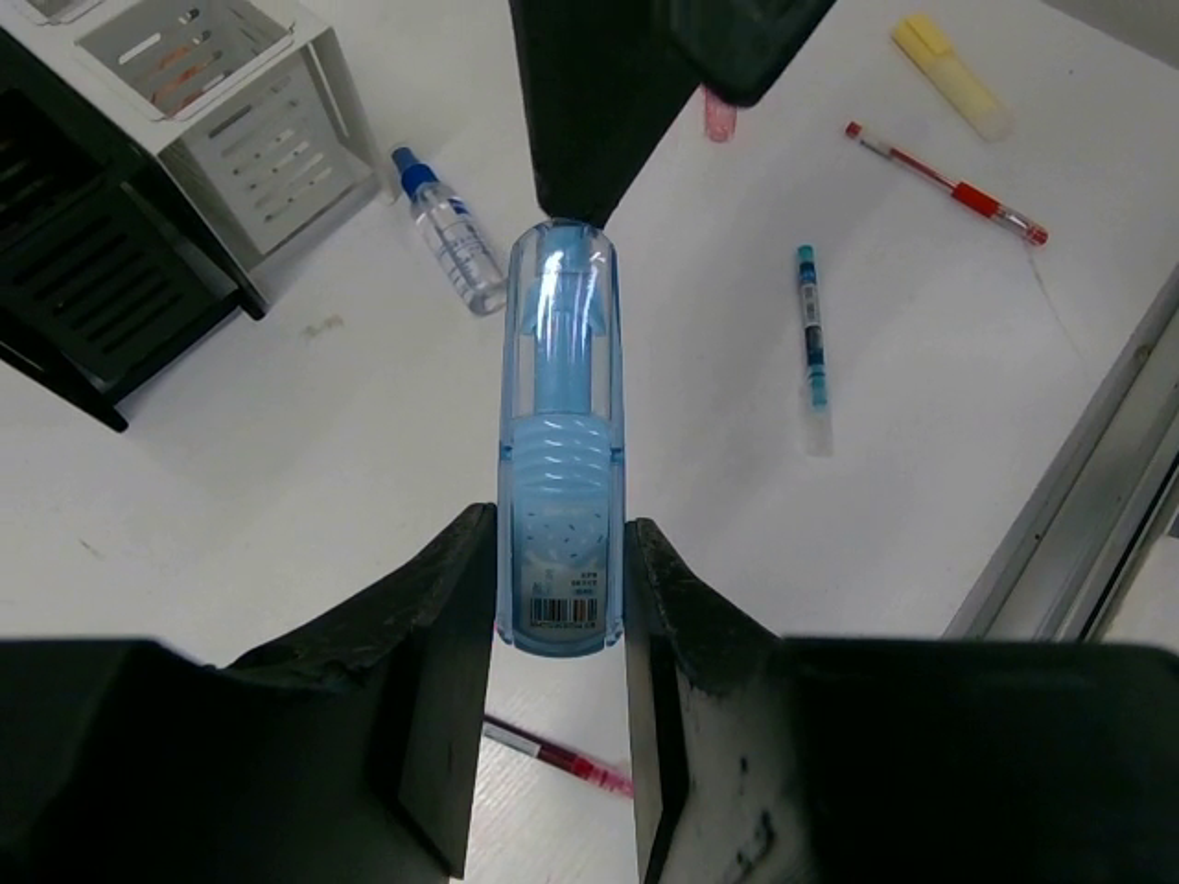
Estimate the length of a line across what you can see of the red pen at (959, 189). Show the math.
Physical size ≈ 14.8 cm
Edges: (850, 125), (1046, 240)
Size in pixels = √((1046 - 850)² + (240 - 125)²) = 227 px
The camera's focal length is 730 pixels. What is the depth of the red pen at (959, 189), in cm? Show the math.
Depth = focal length · physical size / size in pixels = 730 · 14.8 / 227 = 47.6 cm
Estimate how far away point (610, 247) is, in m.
0.142
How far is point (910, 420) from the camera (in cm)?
42.1
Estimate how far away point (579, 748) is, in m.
0.354
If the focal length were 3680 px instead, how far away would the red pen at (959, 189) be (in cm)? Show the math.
Depth = focal length · physical size / size in pixels = 3680 · 14.8 / 227 = 239.9 cm
